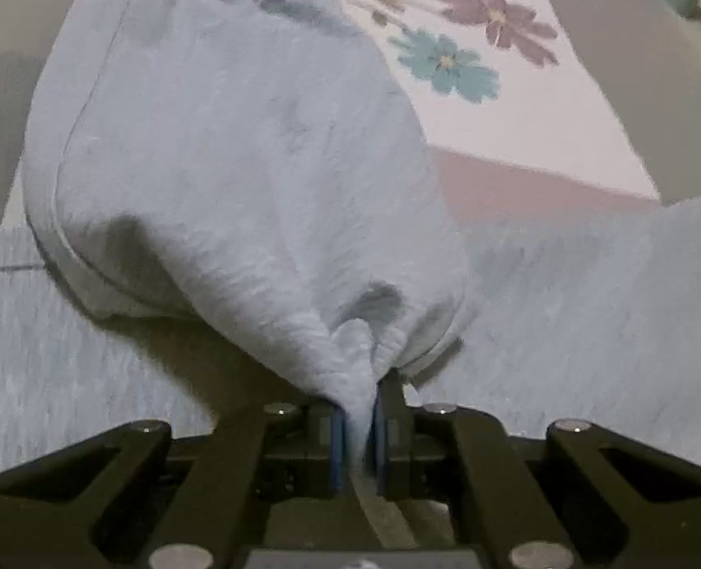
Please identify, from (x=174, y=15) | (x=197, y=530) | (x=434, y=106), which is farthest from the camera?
(x=434, y=106)

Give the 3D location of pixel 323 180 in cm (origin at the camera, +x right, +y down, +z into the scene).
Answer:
(-0.9, -3.6, 20.8)

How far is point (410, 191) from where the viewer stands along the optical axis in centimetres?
20.5

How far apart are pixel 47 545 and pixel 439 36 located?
36.6cm

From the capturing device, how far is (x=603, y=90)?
0.407 m

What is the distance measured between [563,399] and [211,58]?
193 mm

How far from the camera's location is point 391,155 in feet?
0.703

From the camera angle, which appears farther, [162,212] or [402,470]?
[162,212]

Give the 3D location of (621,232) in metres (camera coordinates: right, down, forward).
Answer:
(0.135, -0.024, 0.284)

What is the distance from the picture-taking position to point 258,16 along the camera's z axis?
257 mm

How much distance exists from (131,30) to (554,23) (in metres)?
0.357

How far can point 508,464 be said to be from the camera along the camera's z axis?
0.271 ft

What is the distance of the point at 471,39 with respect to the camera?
37.5 cm

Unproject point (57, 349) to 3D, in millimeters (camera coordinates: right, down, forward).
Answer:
(-86, 20, 165)

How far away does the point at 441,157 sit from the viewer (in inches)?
11.30

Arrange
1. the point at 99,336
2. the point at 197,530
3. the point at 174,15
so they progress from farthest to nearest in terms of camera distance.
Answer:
1. the point at 174,15
2. the point at 99,336
3. the point at 197,530

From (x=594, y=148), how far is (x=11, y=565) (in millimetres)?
369

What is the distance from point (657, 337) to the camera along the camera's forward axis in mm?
258

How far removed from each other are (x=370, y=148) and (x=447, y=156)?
0.280ft

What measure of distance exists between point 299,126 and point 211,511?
175 mm

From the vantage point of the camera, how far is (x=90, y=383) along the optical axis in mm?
164

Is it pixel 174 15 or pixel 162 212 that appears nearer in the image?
pixel 162 212

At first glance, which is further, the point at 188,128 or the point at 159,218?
the point at 188,128
